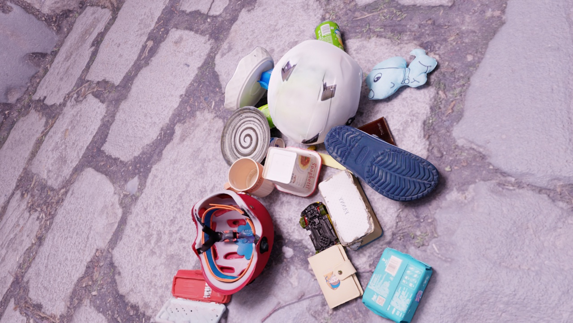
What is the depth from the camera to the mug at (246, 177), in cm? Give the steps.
Edge pixels: (228, 172), (274, 186)
Physical span across the view ≈ 12.1 cm
Span in pixels = √((274 − 228)² + (186 − 172)²) = 48 px
Focal length ≈ 410 px
Depth = focal length × physical span / span in pixels = 410 × 12.1 / 48 = 103.4 cm
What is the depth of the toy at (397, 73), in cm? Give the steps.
Edge pixels: (366, 85), (436, 60)
Physical span across the view ≈ 17.7 cm
Span in pixels = √((436 − 366)² + (85 − 60)²) = 74 px
Depth = focal length × physical span / span in pixels = 410 × 17.7 / 74 = 98.1 cm
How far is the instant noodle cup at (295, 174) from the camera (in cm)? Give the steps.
Edge pixels: (264, 164), (319, 176)
Physical span across the view ≈ 13.4 cm
Span in pixels = √((319 − 264)² + (176 − 164)²) = 56 px
Depth = focal length × physical span / span in pixels = 410 × 13.4 / 56 = 98.1 cm
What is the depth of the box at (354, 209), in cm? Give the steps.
Edge pixels: (331, 176), (366, 244)
Physical span across the view ≈ 17.0 cm
Span in pixels = √((366 − 331)² + (244 − 176)²) = 76 px
Depth = focal length × physical span / span in pixels = 410 × 17.0 / 76 = 91.7 cm
